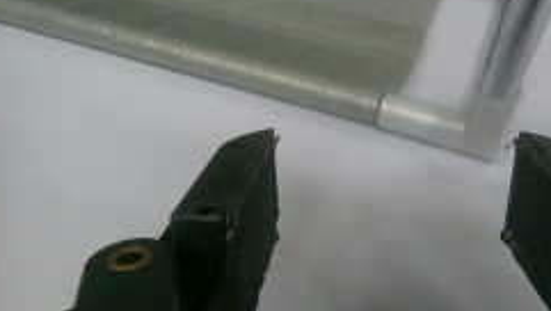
Operator: which is deeper pixel (110, 35) or pixel (314, 197)
Robot: Pixel (110, 35).
Operator: How far is pixel (341, 186) away from pixel (380, 104)? No need to be exact.
Robot: 27mm.
Operator: How far from the camera would you say pixel (341, 186) is? No need to be exact.
Robot: 141mm.
Operator: So how far away from us is pixel (318, 202) in this picture? No need to be exact.
Robot: 139mm.
Operator: How distant is pixel (110, 35) from pixel (314, 197)? No need to be exact.
Robot: 95mm.
Operator: What distance is pixel (286, 24) from the camera at? No need to be exact.
Robot: 176mm.
